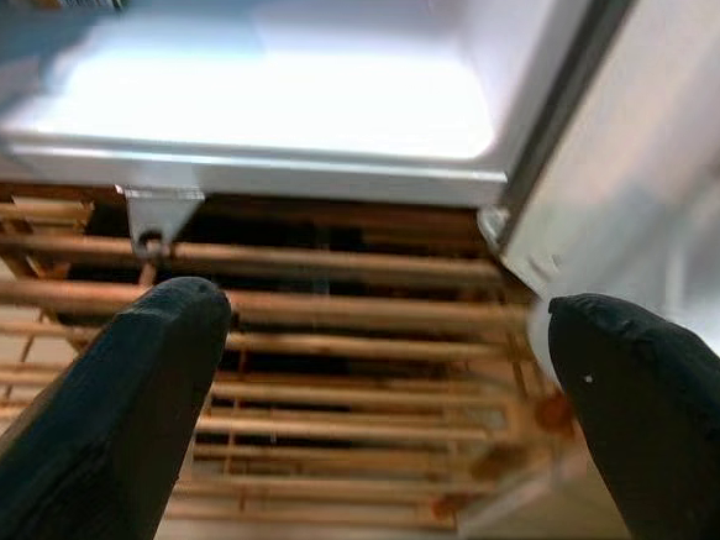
Prompt: Out of pixel x=395, y=68 and pixel x=561, y=41, which one is the farther away? Answer in JSON.
Response: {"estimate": "pixel x=395, y=68"}

Prompt: Out of pixel x=582, y=108 and pixel x=58, y=143, which one is the farther away? Answer in JSON.
Response: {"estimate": "pixel x=58, y=143"}

Prompt: Out of pixel x=576, y=384 and pixel x=153, y=98, which one is the farther away? Answer in JSON.
Response: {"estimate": "pixel x=153, y=98"}

Prompt: What is the Euclidean distance between pixel x=582, y=108 and pixel x=395, y=68 (cm)? Answer in JSON.
Response: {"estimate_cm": 13.5}

Prompt: Based on this photo, what's the distance between pixel x=504, y=111 and pixel x=576, y=384 (cm)? Answer in JSON.
Response: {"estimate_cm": 19.8}

Prompt: What's the distance from my viewpoint to pixel x=504, y=111 (cm)? Answer in JSON.
Response: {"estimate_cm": 26.0}

